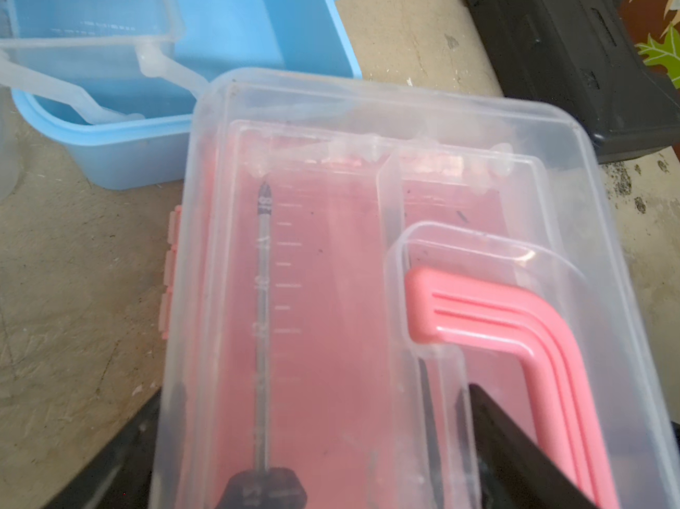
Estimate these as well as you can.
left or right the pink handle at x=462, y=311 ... right
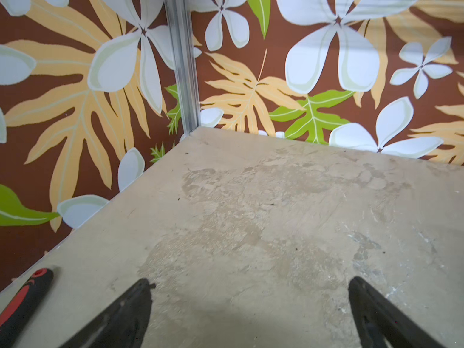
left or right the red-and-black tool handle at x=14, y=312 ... left
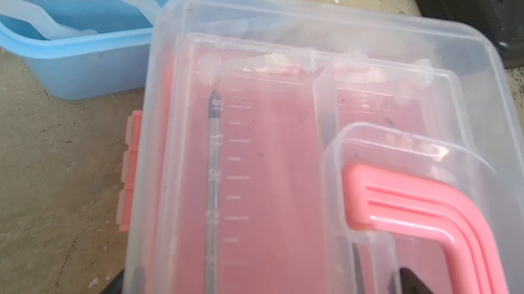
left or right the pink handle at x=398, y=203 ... right
